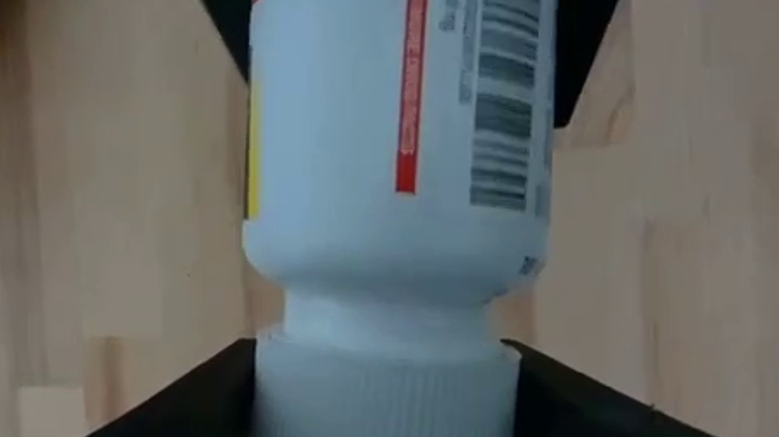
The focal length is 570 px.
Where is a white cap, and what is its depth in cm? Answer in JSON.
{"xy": [373, 422], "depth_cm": 8.0}
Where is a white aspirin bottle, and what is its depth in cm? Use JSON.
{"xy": [405, 39], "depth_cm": 7.4}
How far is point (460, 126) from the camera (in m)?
0.075
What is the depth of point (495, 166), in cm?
7.6
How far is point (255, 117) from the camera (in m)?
0.087
